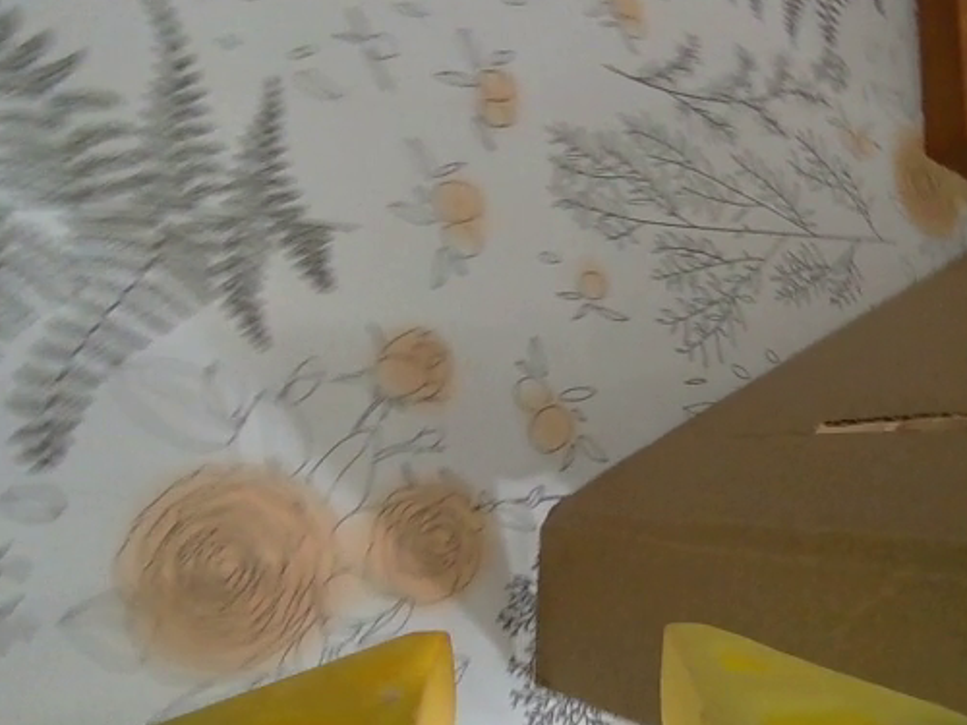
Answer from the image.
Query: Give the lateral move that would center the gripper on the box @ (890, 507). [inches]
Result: 2.0 in to the right
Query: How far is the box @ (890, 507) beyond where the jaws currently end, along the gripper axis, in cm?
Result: 2.7 cm
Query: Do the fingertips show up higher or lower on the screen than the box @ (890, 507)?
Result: lower
